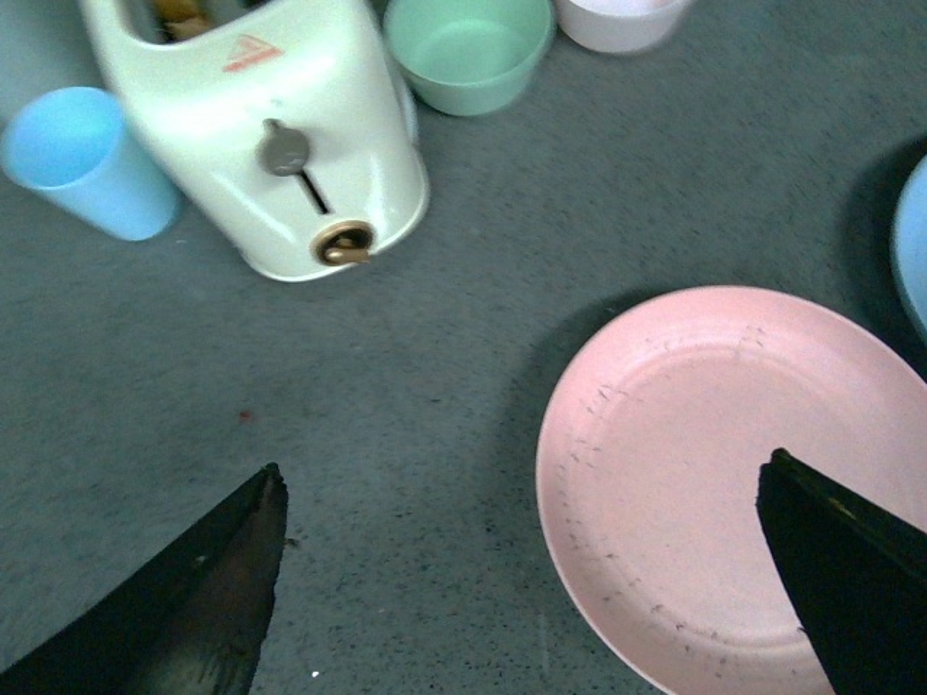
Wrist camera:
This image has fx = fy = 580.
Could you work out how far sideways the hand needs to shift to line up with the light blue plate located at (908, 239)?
Right by 0.262 m
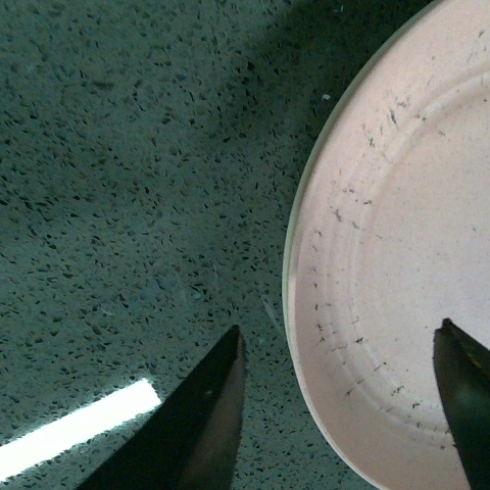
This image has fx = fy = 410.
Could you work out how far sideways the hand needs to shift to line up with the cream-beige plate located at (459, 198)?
Right by 0.060 m
